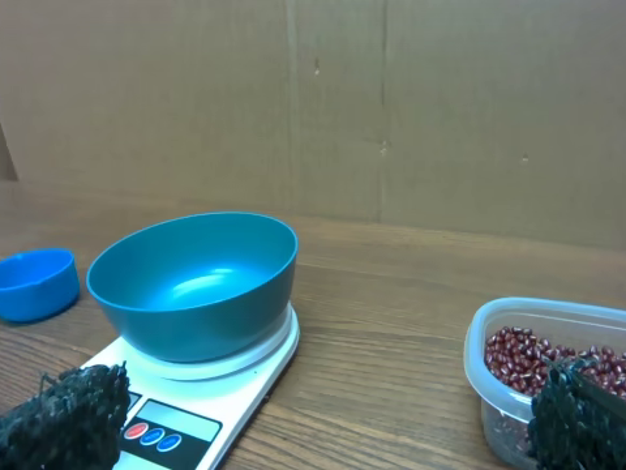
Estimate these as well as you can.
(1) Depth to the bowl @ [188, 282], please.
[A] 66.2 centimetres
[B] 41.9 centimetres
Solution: B
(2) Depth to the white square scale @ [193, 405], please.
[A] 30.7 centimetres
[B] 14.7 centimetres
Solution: A
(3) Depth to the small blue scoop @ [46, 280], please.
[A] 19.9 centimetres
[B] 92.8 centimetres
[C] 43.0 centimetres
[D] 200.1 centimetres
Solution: C
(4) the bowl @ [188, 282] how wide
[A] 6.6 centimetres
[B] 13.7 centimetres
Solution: B
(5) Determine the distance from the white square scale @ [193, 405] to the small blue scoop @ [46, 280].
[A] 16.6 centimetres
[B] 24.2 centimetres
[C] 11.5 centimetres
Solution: B
